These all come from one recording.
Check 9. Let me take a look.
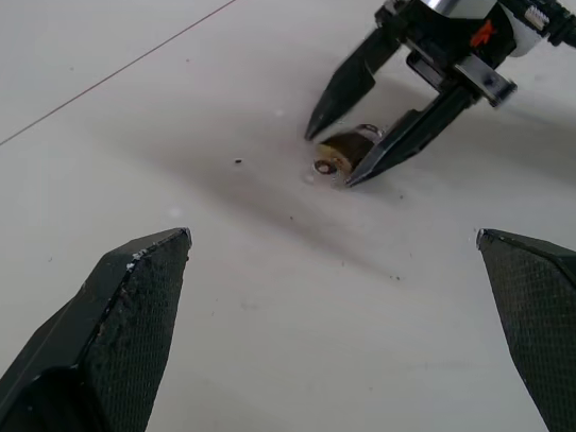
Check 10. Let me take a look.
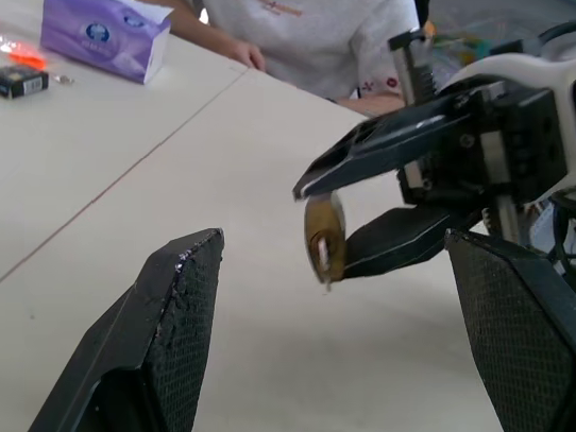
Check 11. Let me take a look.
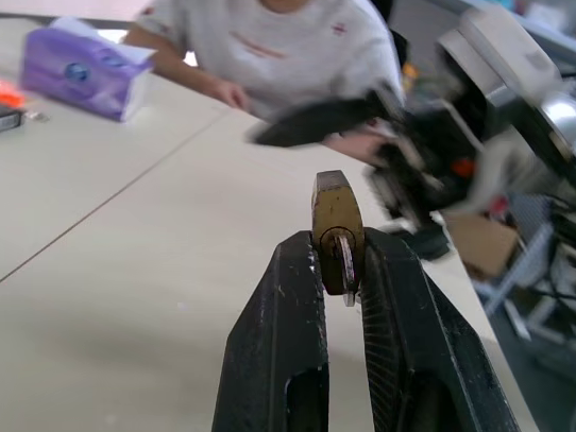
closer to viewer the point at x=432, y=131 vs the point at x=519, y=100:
the point at x=519, y=100
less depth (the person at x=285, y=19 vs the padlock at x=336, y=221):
the padlock
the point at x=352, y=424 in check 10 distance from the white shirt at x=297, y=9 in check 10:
74.7 cm
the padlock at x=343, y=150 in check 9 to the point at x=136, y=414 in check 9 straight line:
17.8 cm
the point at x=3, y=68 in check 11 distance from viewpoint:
45.6 cm
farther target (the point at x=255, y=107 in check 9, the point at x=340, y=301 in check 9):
the point at x=255, y=107 in check 9
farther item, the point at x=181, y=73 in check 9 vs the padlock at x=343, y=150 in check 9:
the point at x=181, y=73 in check 9
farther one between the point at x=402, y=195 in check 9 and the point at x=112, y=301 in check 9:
the point at x=402, y=195 in check 9
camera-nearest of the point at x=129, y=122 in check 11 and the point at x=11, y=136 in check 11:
the point at x=11, y=136 in check 11
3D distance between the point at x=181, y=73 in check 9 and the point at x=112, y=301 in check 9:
22.5 cm
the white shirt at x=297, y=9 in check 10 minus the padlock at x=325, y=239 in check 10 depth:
65.2 cm
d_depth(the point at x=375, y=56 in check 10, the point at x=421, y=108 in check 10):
65.3 cm
